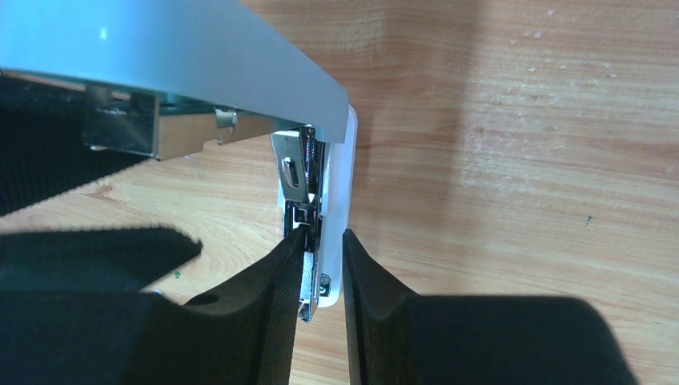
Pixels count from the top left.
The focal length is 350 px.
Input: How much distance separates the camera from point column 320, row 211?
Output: 13.9 cm
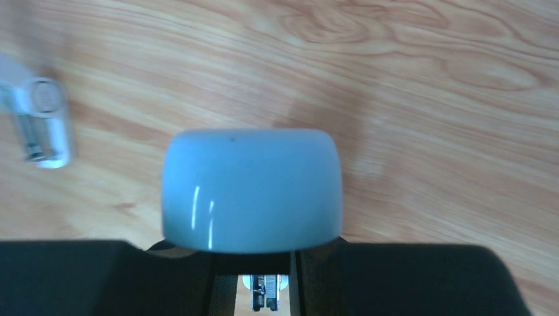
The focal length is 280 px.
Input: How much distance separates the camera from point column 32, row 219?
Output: 24.2 cm
